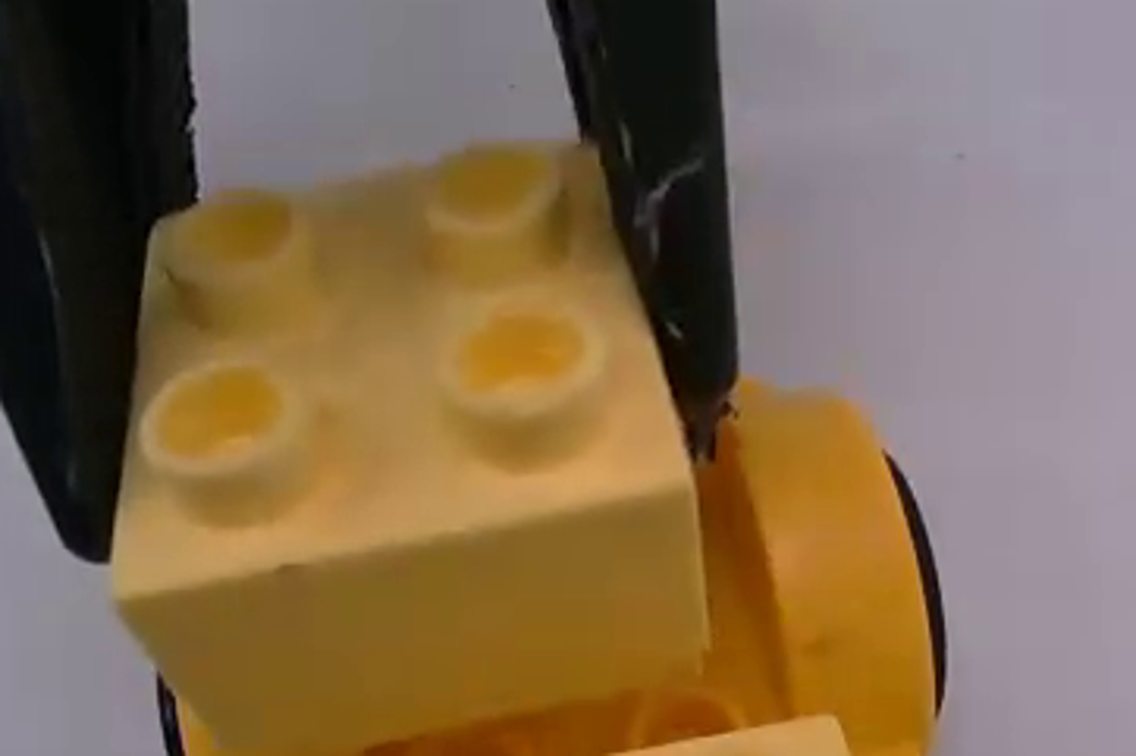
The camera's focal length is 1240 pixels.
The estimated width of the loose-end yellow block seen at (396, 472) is 3.1 cm.
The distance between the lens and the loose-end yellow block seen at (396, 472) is 6.8 cm.
